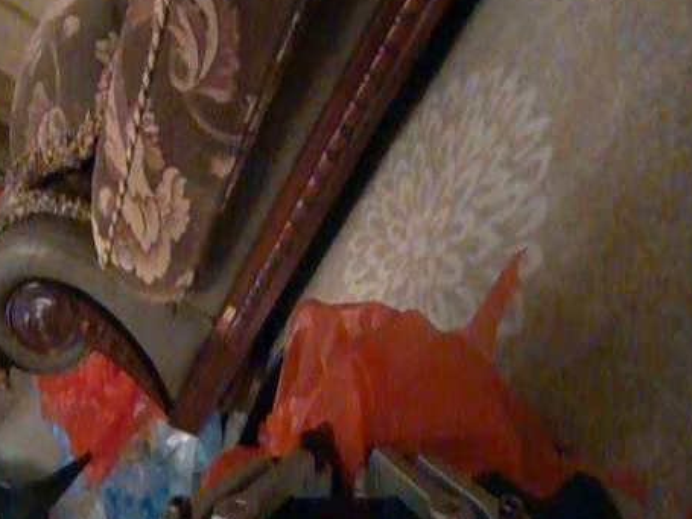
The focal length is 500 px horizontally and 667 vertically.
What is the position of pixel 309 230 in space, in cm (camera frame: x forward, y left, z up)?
(91.0, 6.9, 3.9)

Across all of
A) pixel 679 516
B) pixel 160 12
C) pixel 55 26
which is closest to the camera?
pixel 679 516

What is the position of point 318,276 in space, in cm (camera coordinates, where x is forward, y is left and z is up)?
(102.9, 6.0, -2.7)

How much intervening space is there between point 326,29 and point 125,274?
452mm

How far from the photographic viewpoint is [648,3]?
21.52 inches

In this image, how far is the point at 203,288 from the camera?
950mm

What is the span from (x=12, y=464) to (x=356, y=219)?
202.7 cm

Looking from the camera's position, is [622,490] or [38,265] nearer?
[622,490]

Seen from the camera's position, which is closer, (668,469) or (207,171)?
(668,469)

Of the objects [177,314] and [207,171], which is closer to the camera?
[207,171]

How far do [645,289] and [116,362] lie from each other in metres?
0.927

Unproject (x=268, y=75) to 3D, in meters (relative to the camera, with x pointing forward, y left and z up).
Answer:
(0.683, 0.109, 0.191)

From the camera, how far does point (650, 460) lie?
412 millimetres

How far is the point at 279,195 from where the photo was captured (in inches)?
34.76

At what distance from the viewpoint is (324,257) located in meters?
1.035

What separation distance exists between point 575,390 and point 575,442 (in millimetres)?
37

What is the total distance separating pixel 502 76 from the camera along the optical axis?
2.352 feet

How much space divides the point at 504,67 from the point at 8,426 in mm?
2330

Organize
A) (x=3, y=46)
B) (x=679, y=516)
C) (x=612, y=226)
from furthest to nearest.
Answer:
1. (x=3, y=46)
2. (x=612, y=226)
3. (x=679, y=516)

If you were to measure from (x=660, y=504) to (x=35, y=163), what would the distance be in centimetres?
96.8

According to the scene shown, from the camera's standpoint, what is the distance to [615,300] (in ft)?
1.568

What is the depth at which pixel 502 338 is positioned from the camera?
0.576 m

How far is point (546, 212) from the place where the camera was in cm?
58.0
